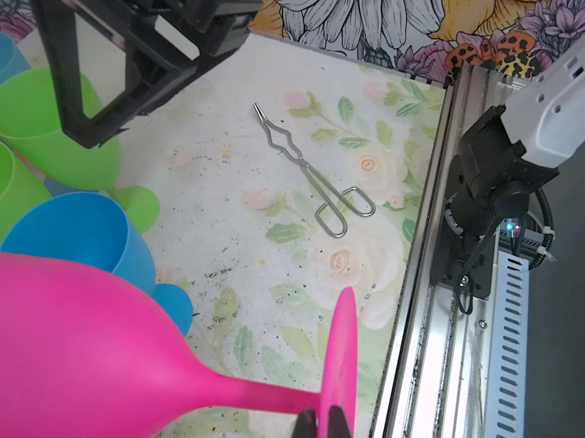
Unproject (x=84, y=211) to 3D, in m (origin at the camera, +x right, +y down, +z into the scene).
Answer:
(-0.156, -0.004, 0.272)

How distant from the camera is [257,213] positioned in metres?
0.448

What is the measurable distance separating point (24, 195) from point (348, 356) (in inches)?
11.55

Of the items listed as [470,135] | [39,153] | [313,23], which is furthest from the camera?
[313,23]

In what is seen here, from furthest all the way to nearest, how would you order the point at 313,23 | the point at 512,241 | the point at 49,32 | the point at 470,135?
1. the point at 313,23
2. the point at 512,241
3. the point at 470,135
4. the point at 49,32

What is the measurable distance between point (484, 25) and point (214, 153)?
475 millimetres

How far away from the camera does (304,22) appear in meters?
0.665

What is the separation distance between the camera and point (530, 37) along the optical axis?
0.523 metres

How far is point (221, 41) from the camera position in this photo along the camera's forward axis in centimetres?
17.3

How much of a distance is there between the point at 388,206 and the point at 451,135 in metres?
0.164

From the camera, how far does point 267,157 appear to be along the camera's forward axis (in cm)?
49.5

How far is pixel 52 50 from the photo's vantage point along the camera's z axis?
0.159 meters

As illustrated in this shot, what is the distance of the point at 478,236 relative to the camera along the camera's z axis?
0.402 meters

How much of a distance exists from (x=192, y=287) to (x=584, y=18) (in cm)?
65.8

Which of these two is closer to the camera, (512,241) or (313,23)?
(512,241)

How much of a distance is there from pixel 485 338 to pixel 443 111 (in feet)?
1.118

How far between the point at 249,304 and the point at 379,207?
0.207 meters

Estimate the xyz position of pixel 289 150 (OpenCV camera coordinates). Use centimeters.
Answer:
(-0.2, -9.2, 49.9)

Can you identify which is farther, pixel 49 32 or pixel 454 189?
pixel 454 189

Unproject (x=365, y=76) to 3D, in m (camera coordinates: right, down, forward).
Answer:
(0.128, -0.225, 0.577)

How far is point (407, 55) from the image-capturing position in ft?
2.065

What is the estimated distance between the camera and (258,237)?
1.410 feet

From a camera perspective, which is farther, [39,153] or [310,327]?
[310,327]
